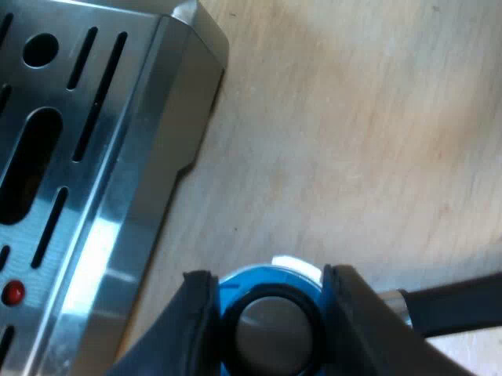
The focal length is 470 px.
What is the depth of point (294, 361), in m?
0.10
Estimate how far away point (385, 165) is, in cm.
25.3
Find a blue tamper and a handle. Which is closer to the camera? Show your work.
Blue tamper: at (267, 325), depth ≈ 10.9 cm
Handle: at (459, 301), depth ≈ 20.0 cm
Comparison: 10.9 < 20.0
Closer to the camera: blue tamper
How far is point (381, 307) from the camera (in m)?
0.09
